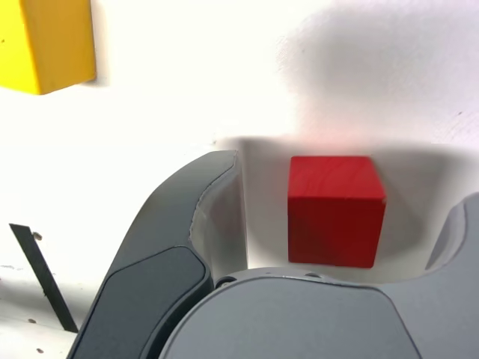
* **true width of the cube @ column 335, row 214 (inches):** 1.6
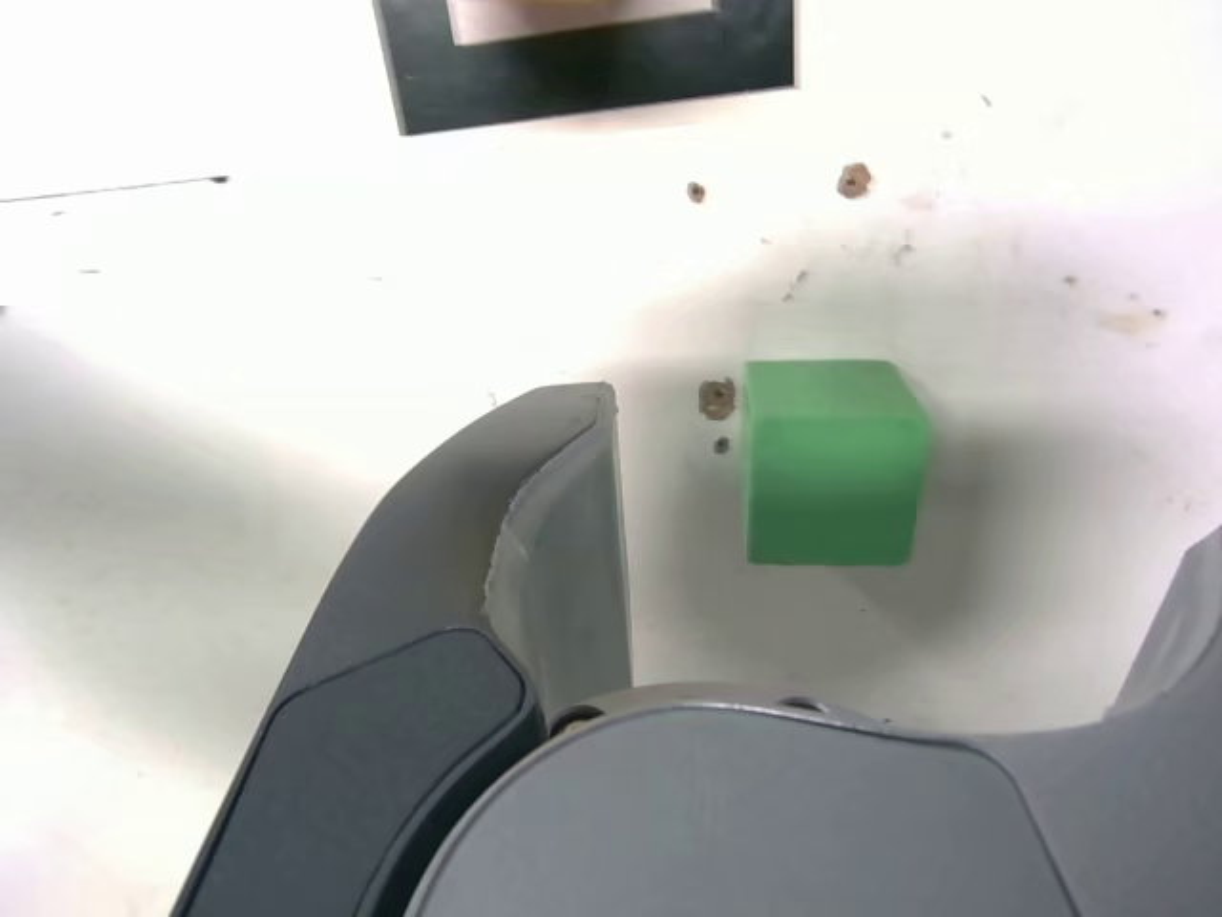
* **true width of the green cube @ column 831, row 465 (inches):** 1.6
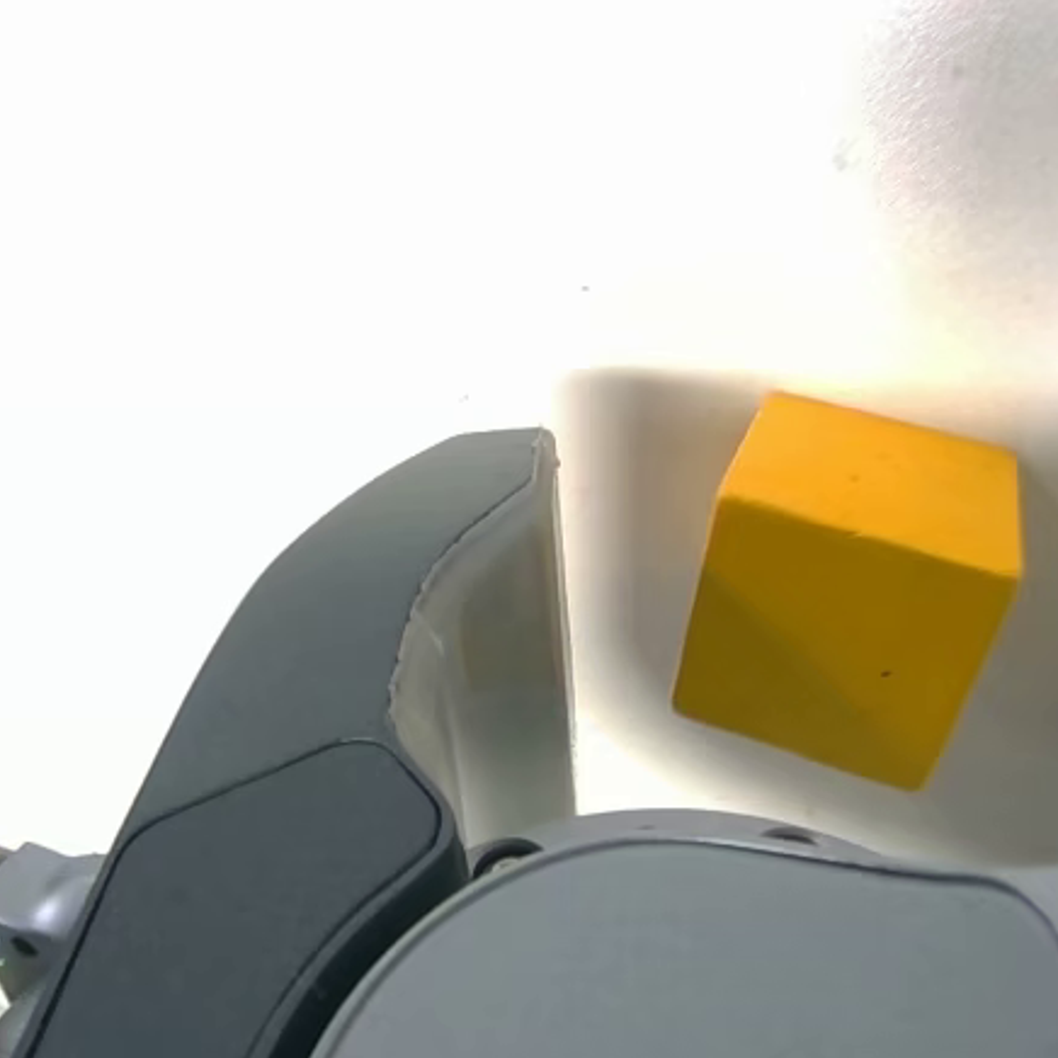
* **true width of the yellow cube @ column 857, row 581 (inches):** 1.5
